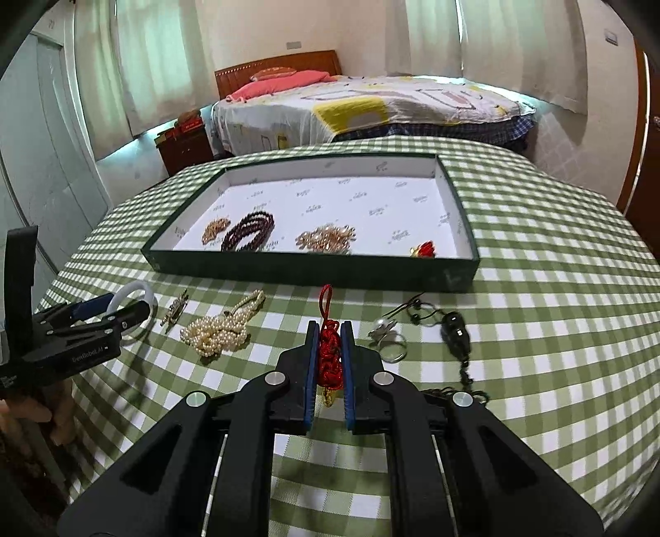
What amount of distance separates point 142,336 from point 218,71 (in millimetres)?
2595

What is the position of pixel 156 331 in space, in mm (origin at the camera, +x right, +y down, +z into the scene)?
(-159, 60, 189)

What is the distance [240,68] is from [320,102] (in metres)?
2.08

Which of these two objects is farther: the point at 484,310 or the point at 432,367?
the point at 484,310

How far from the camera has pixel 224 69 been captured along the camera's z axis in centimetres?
172.3

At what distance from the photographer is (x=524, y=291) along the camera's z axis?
0.550ft

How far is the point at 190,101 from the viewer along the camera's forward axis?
1723 millimetres

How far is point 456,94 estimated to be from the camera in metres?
0.86

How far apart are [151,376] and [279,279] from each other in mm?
141

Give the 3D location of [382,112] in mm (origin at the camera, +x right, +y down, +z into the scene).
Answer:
(143, -424, 598)

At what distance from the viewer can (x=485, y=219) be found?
24.1 cm

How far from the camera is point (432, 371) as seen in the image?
140 millimetres

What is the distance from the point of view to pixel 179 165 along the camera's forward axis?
179.1cm

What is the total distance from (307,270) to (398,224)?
11.3 centimetres

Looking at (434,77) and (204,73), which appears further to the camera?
(204,73)

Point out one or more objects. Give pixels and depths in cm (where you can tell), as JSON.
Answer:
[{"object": "red knotted charm", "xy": [330, 357], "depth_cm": 11.2}, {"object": "cord", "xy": [453, 330]}, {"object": "pearl", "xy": [387, 340], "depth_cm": 16.2}, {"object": "tray", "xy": [313, 264], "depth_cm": 18.6}]

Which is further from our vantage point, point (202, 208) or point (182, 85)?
point (182, 85)

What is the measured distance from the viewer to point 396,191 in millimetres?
298
